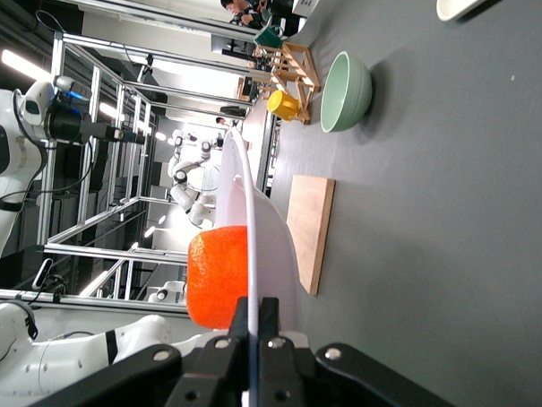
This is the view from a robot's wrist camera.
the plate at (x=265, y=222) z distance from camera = 0.182 m
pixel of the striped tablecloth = Striped tablecloth not visible
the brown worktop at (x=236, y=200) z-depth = Brown worktop not visible
